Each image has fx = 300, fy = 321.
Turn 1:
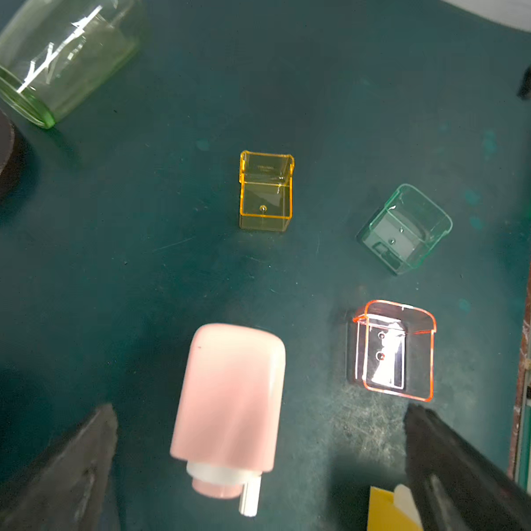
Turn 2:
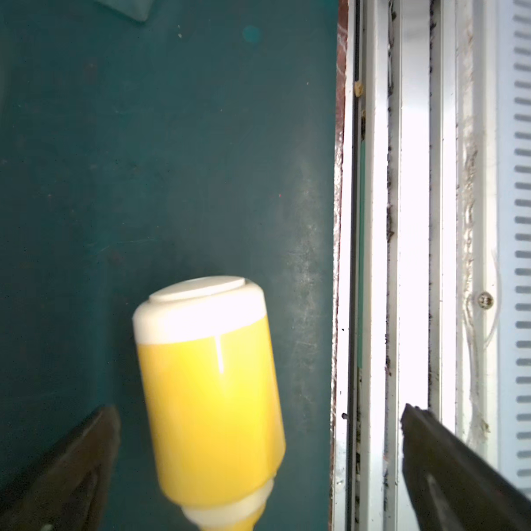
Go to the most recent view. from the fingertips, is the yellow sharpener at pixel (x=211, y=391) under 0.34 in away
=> no
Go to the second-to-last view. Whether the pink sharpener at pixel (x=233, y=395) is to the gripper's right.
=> no
